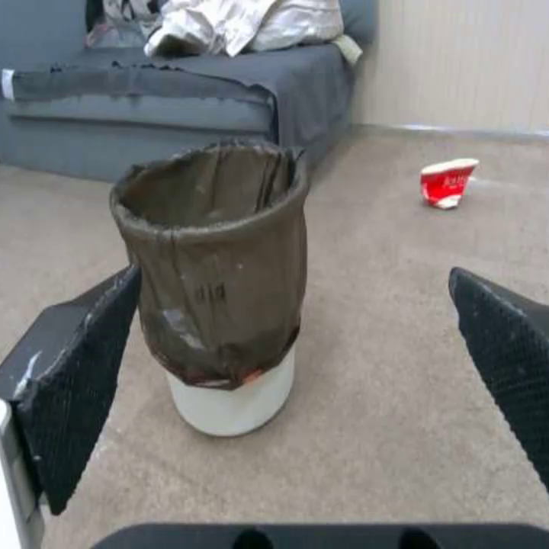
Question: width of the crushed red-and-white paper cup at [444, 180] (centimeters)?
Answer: 11.7cm.

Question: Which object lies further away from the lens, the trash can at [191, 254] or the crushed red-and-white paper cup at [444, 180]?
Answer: The crushed red-and-white paper cup.

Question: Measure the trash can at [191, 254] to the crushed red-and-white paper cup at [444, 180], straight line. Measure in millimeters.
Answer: 812mm.

